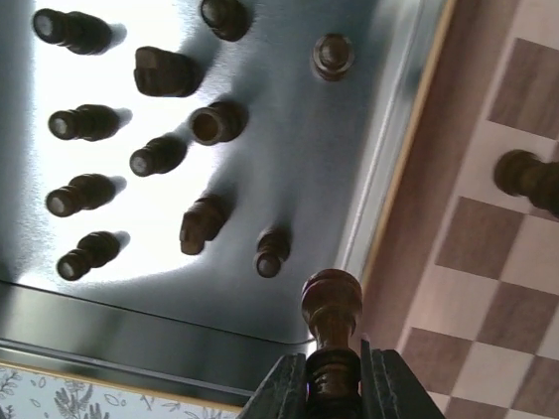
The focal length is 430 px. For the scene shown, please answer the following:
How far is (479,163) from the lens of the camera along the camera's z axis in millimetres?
160

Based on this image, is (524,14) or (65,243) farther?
(65,243)

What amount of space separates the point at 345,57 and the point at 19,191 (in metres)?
0.157

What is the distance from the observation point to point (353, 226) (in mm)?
192

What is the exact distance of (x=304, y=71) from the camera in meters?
0.178

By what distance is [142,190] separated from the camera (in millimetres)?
198

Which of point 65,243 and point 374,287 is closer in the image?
point 374,287

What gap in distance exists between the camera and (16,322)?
18.9 centimetres

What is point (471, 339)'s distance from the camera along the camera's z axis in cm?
18.0

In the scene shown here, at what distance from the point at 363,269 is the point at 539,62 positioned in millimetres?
101

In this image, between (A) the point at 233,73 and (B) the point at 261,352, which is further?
(B) the point at 261,352

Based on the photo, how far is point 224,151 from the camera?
19.0cm

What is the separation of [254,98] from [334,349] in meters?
0.121

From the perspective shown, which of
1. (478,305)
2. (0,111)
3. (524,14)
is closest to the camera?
(524,14)

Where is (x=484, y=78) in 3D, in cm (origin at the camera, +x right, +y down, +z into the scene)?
(7.6, -4.9, 15.2)

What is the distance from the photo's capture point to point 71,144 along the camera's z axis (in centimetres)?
19.6

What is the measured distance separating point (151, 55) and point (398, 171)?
90 mm

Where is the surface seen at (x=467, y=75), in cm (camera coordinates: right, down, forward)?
(7.0, -5.0, 15.3)

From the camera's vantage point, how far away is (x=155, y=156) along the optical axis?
17.2cm

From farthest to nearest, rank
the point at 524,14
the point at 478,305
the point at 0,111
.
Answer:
the point at 0,111 → the point at 478,305 → the point at 524,14

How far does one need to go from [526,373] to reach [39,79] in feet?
0.817

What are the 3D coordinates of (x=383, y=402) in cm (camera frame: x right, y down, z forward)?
(1.7, 3.2, 6.8)

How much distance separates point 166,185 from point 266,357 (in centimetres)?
9.3
